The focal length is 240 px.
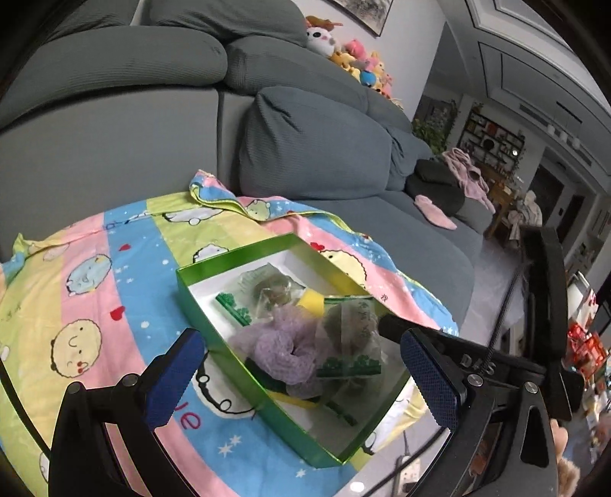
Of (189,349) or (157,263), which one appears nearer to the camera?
(189,349)

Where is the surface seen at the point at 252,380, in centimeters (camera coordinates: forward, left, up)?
(18.4, 4.4, -10.3)

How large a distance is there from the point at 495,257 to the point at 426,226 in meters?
2.168

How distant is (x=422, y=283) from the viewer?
0.530 metres

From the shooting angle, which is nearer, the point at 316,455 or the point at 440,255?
the point at 316,455

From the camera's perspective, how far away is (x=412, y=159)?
3.860 ft

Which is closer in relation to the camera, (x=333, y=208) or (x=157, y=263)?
(x=157, y=263)

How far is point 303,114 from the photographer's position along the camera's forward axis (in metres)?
0.554

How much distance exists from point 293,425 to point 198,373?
0.451 feet

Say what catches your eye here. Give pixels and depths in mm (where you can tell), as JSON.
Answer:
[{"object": "grey sofa", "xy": [305, 141], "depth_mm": 576}, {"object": "cartoon-print blanket", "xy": [95, 290]}]

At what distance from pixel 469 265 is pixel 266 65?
3.210ft

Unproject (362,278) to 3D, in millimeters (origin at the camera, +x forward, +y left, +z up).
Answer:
(462, -118, -34)

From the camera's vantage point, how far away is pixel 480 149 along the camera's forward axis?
9.872 feet

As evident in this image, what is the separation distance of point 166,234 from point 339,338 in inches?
15.53

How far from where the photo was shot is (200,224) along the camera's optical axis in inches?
18.46

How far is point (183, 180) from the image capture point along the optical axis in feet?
1.847

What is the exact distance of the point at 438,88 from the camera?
3082 mm

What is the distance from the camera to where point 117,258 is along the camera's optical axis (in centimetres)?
33.4
